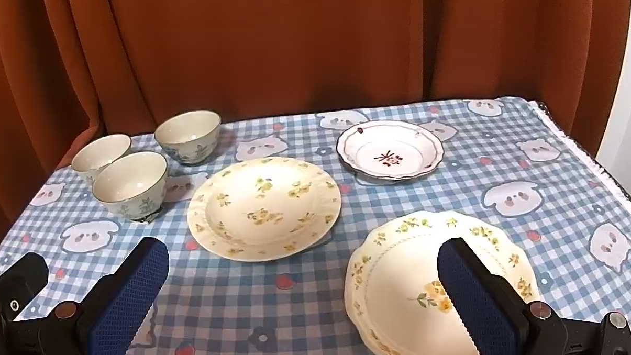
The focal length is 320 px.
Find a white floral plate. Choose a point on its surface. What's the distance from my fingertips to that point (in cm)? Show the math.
Where the fingertips would meet: at (305, 237), depth ≈ 12.9 cm
White floral plate: at (259, 209), depth ≈ 44.9 cm
Forward = object depth − fingertip depth = 44.9 − 12.9 = 32.0 cm
Right of the fingertips ≈ -6.2 cm
Down from the fingertips ≈ 4.9 cm
Straight-line distance = √(forward² + right² + down²) = √(32.0² + (-6.2)² + 4.9²) = 33.0 cm
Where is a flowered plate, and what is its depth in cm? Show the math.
Pixel: (388, 150)
Edge pixels: (336, 146), (443, 153)
Apparent size = √((443 − 336)² + (153 − 146)²) = 107 px
Actual size ≈ 17.4 cm
Depth = focal length × actual size ÷ apparent size = 320 × 17.4 ÷ 107 = 52.0 cm
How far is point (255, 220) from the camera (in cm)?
43.1
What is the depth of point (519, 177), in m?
0.454
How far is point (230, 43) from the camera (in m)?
0.590
